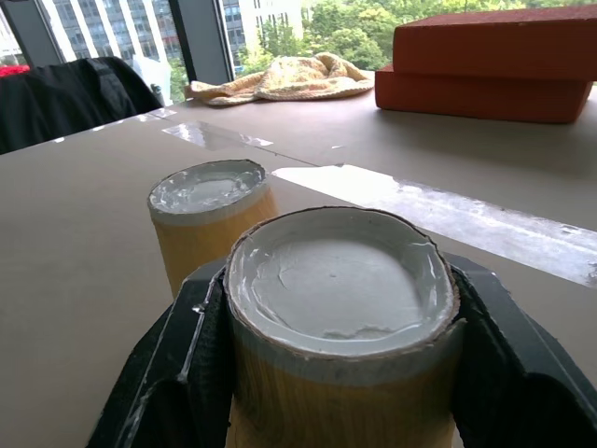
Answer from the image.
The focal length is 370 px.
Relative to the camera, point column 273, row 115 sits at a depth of 54.0 cm.
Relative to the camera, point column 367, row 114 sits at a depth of 48.3 cm.
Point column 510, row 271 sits 20.1 cm from the camera.
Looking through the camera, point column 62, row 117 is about 84.6 cm away.
